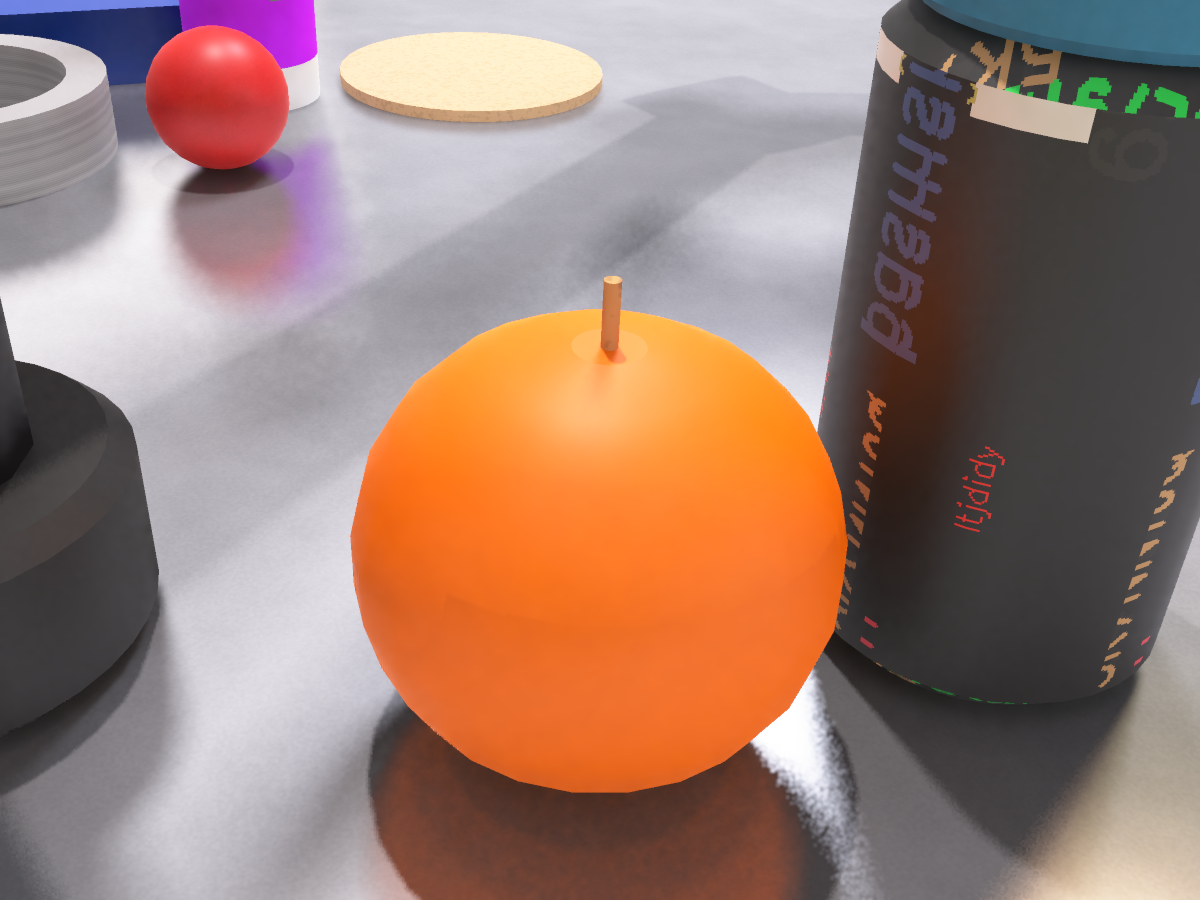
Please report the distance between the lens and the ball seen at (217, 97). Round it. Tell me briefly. I'd estimate 0.38 m.
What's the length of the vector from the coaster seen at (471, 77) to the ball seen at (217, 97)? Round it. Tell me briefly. It comes to 0.13 m.
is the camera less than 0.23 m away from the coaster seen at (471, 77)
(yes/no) No
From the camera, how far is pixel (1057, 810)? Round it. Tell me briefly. It's roughly 0.20 m from the lens.
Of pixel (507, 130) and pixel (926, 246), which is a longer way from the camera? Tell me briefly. Pixel (507, 130), I'd say.
